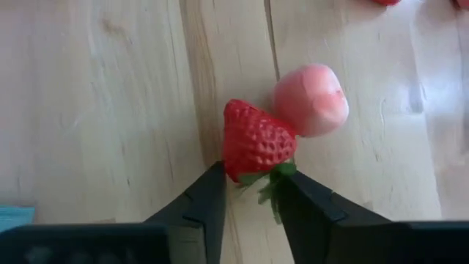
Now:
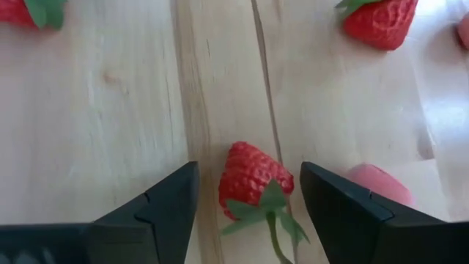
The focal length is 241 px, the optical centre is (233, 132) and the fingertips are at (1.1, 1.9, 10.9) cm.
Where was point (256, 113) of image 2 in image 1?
[261, 67]
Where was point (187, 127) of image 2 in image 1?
[194, 78]
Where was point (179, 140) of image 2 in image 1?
[186, 91]
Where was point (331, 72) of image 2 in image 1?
[333, 24]
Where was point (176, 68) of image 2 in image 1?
[180, 17]
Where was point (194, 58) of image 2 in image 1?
[198, 9]
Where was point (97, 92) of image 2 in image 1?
[98, 42]
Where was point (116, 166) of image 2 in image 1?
[122, 118]
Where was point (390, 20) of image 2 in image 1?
out of view
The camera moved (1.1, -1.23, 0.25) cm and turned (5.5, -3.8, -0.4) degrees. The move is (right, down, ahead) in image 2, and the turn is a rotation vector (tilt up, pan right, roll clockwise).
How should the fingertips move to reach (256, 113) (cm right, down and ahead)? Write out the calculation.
Match in image 1: (261, 67)
Lens distortion: small
Without the rotation = (261, 67) rotated by (-5.5, 3.8, 0.4) degrees = (277, 91)
Disparity in y = 91 − 113 = -22 px
Pixels from centre = 91 − 132 = -41 px
Depth = (focal length × move down − pixels from centre × move ahead) ÷ disparity = (241 × (-1.23) − (-41) × 0.25) ÷ (-22) = (-296.43 − (-10.25)) ÷ (-22) = -286.18 ÷ (-22) = 13.0 cm
Right of the camera = (x − centre x) × depth ÷ focal length = (256 − 233) × 13.0 ÷ 241 = 1.2 cm
Down from the camera = (y − centre y) × depth ÷ focal length = (113 − 132) × 13.0 ÷ 241 = -1.0 cm
Offset = (right, down, depth) − fingertips = (1.2, -1.0, 13.0) − (1.1, 1.9, 10.9) = (0.1, -2.9, 2.1) cm
If I closed now, would that point be between the fingertips? no
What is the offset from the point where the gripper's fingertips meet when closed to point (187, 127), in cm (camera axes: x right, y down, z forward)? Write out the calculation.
Match in image 1: (194, 78)
Lens distortion: small
Without the rotation = (194, 78) rotated by (-5.5, 3.8, 0.4) degrees = (211, 102)
Disparity in y = 102 − 127 = -25 px
Pixels from centre = 102 − 132 = -30 px
Depth = (focal length × move down − pixels from centre × move ahead) ÷ disparity = (241 × (-1.23) − (-30) × 0.25) ÷ (-25) = (-296.43 − (-7.5)) ÷ (-25) = -288.93 ÷ (-25) = 11.6 cm
Right of the camera = (x − centre x) × depth ÷ focal length = (187 − 233) × 11.6 ÷ 241 = -2.2 cm
Down from the camera = (y − centre y) × depth ÷ focal length = (127 − 132) × 11.6 ÷ 241 = -0.2 cm
Offset = (right, down, depth) − fingertips = (-2.2, -0.2, 11.6) − (1.1, 1.9, 10.9) = (-3.3, -2.1, 0.7) cm
If I closed now, would that point be between the fingertips? maybe
